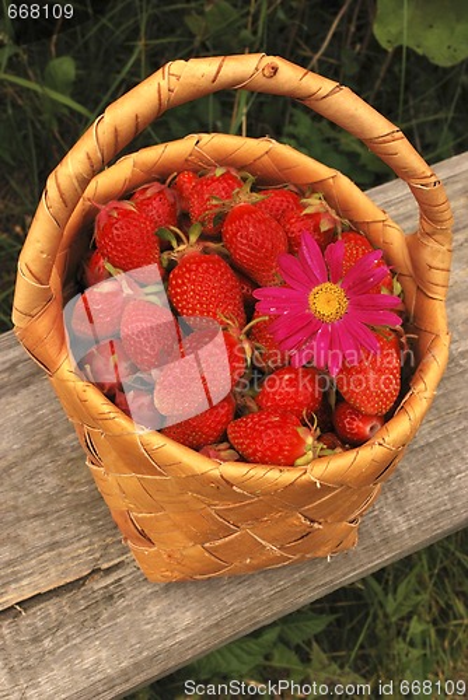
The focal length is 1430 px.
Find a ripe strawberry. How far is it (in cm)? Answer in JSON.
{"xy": [198, 373], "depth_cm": 58.1}
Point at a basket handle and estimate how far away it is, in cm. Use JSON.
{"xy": [206, 83], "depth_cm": 54.4}
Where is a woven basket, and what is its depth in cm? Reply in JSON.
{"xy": [164, 471], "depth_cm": 56.6}
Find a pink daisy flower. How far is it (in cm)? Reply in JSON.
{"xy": [327, 305], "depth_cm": 58.8}
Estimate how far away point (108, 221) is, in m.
0.611
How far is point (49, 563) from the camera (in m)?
0.679
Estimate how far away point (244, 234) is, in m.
0.604
